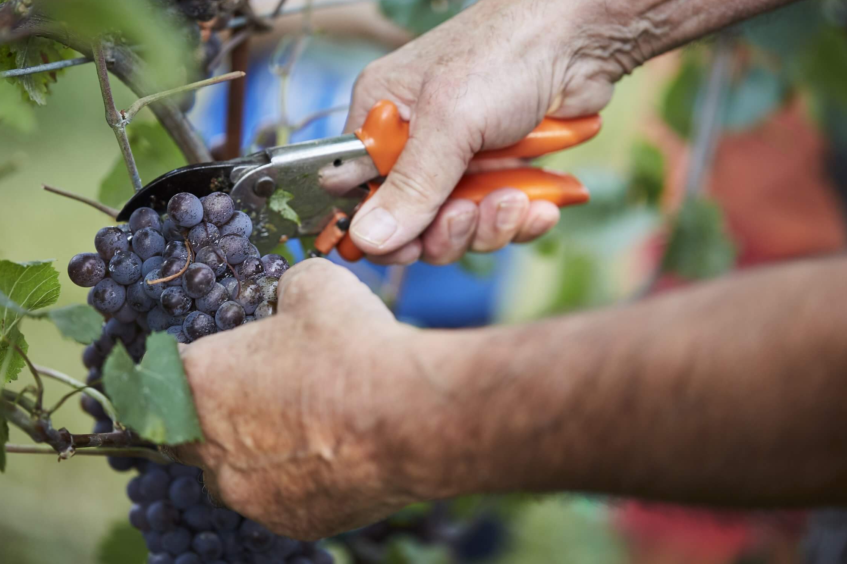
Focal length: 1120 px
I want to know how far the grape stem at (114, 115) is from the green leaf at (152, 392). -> Approximately 11.5 cm.
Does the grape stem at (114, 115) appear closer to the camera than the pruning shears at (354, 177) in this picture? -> Yep.
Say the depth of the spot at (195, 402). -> Approximately 42.2 cm.
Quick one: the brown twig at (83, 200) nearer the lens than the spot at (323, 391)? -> Nope.
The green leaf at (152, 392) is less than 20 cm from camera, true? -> Nope.
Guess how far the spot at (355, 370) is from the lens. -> Approximately 40.7 cm.
